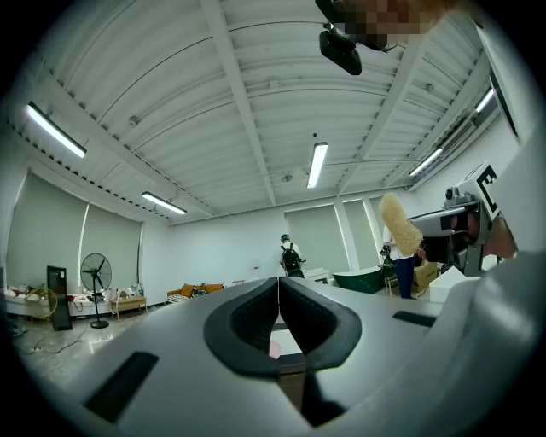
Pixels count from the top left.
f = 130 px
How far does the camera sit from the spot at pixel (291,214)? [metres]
3.667

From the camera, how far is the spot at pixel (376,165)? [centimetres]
246.8

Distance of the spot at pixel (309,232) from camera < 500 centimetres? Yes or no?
Yes.

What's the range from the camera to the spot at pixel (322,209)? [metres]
3.674

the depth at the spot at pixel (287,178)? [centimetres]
209.9

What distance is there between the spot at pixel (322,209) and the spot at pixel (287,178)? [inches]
80.3

